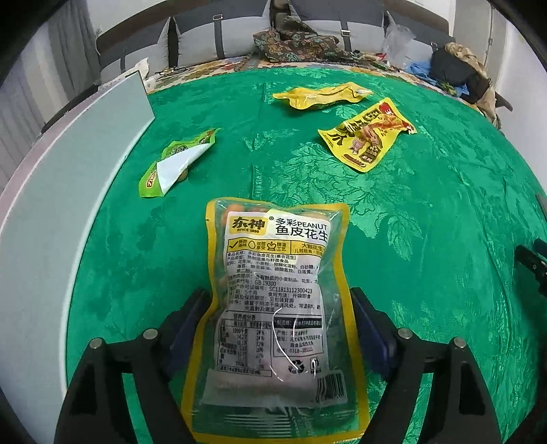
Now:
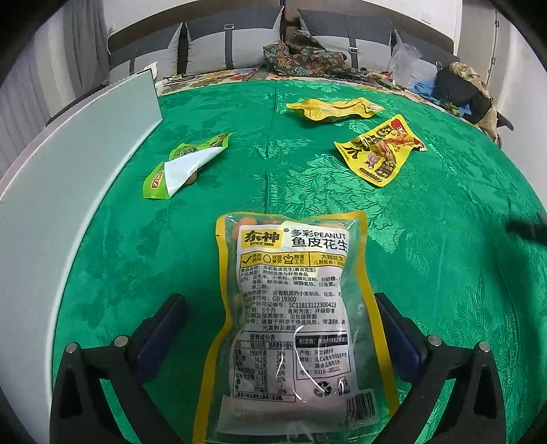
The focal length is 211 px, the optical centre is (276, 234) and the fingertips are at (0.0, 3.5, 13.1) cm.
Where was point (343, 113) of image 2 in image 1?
[330, 100]
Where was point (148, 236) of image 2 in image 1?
[145, 232]
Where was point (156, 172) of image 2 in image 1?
[150, 171]
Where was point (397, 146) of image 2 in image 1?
[384, 130]
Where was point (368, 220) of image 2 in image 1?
[349, 207]
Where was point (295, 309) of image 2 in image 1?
[274, 293]
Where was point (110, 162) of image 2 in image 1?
[106, 166]
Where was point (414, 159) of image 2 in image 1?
[402, 142]
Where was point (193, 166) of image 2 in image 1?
[183, 164]
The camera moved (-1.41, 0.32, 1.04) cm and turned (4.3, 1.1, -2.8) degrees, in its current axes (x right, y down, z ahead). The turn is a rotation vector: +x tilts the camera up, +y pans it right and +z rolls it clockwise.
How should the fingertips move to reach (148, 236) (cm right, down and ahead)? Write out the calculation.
Same point in image 1: (145, 232)
Lens distortion: too large to triangulate
Depth ≈ 14.0 cm
Right of the camera ≈ -9.8 cm
Down from the camera ≈ 0.1 cm
From the fingertips = (right, down, depth) − fingertips = (-9.8, 0.1, 14.0) − (0.0, 3.5, 13.1) = (-9.8, -3.4, 0.9) cm
Between the fingers? no
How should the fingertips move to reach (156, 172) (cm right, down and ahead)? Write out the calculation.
Same point in image 1: (150, 171)
Lens distortion: too large to triangulate
Depth ≈ 16.6 cm
Right of the camera ≈ -11.1 cm
Down from the camera ≈ -5.8 cm
From the fingertips = (right, down, depth) − fingertips = (-11.1, -5.8, 16.6) − (0.0, 3.5, 13.1) = (-11.1, -9.3, 3.5) cm
Between the fingers? no
